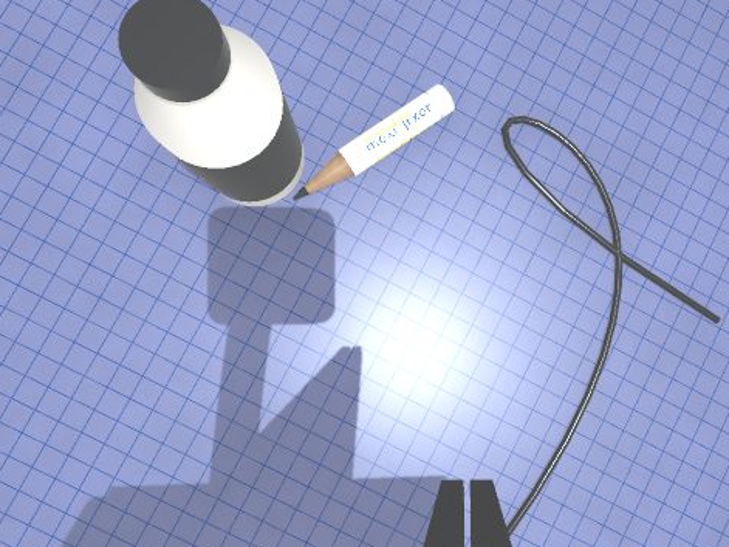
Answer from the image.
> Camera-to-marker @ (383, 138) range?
36.5 cm
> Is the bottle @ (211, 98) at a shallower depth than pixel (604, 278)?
yes
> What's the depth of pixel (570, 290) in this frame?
37.6 cm
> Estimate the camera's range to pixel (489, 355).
37.4 cm
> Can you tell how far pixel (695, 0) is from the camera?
38.5 cm
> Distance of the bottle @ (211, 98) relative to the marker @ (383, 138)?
13.7 cm
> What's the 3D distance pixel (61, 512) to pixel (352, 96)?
25.0 cm
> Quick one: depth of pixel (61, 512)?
37.1 cm
